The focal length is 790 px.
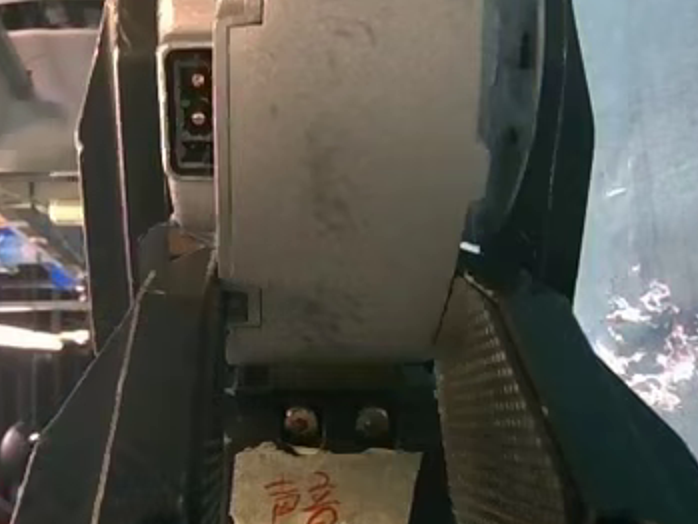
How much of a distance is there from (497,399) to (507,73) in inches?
1.31

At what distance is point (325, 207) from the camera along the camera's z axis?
76mm

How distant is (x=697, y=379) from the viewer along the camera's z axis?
0.686ft

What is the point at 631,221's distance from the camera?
0.235 m

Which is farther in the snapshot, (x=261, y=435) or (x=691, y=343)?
(x=691, y=343)

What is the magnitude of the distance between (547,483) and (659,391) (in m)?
0.170

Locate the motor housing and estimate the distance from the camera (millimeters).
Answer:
(355, 43), 71 millimeters

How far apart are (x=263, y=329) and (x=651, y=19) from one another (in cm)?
18.4

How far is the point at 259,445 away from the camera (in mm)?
98

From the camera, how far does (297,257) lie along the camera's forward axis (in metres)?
0.078

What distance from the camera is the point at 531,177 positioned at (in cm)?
9.1

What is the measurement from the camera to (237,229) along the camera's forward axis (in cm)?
7.6

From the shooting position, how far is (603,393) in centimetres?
7.1

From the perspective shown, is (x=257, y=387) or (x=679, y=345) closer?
(x=257, y=387)

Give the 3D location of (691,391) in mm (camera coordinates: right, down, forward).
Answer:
(83, 31, 212)

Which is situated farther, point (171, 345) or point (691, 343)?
point (691, 343)

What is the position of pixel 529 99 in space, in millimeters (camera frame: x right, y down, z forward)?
(19, -17, 85)

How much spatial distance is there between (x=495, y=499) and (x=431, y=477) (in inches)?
1.09
